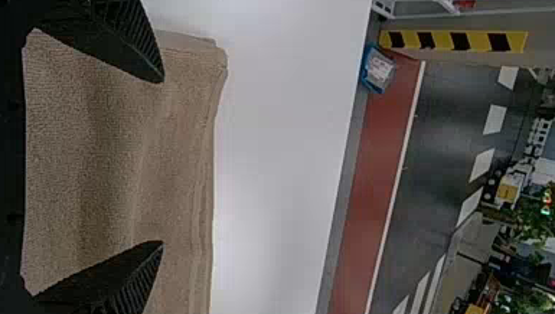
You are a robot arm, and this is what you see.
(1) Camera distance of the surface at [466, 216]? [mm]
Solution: around 6587 mm
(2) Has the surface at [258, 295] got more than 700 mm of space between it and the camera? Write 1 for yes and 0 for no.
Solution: 0
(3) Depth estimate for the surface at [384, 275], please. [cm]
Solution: around 347.7 cm
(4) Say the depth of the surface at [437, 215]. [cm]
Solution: around 460.2 cm
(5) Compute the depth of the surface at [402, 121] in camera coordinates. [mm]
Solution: around 2733 mm
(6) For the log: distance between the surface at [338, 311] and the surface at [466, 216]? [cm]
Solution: around 519.9 cm
